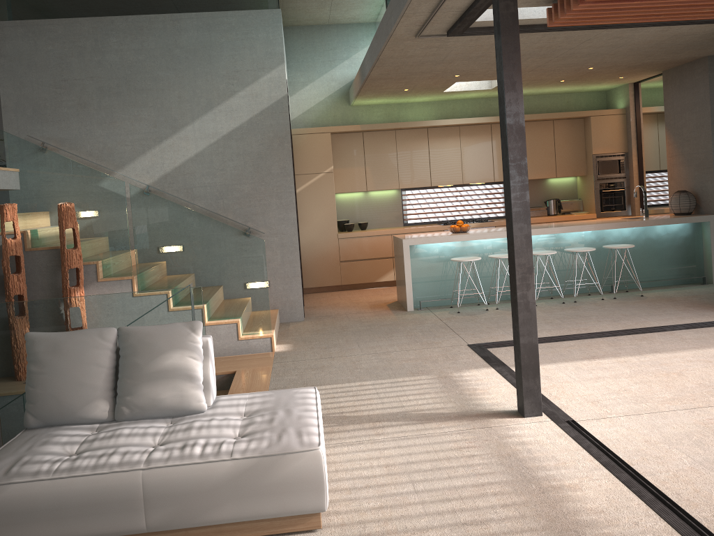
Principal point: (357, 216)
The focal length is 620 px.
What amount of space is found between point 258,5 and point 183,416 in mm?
5456

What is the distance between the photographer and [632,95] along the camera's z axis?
9848 millimetres

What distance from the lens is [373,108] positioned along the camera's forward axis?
10.2 meters

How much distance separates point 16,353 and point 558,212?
8.74m

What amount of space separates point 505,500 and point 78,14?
22.7 ft

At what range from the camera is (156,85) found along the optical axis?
731 centimetres

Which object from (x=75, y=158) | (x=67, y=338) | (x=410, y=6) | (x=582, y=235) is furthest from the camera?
(x=582, y=235)

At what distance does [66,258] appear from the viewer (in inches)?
225

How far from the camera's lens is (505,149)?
392cm

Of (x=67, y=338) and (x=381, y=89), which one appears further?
(x=381, y=89)

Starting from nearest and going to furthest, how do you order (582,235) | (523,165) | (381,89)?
(523,165)
(582,235)
(381,89)

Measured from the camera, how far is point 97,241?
6018mm

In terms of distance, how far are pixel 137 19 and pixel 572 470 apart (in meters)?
6.59

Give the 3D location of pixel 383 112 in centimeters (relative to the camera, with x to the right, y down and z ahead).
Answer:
(45, -173, 1024)

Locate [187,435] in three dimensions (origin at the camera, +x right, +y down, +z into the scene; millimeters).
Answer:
(-825, 1062, 2993)

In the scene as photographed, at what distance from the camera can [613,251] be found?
318 inches

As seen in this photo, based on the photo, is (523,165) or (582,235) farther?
(582,235)

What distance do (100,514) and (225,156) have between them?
518cm

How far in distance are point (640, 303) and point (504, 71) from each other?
4502 millimetres

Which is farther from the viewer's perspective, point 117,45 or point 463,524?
point 117,45

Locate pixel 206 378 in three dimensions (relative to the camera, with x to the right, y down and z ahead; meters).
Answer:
(-0.85, 0.92, 3.48)

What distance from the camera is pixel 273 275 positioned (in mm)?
7507

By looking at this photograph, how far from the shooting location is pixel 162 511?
8.77 feet
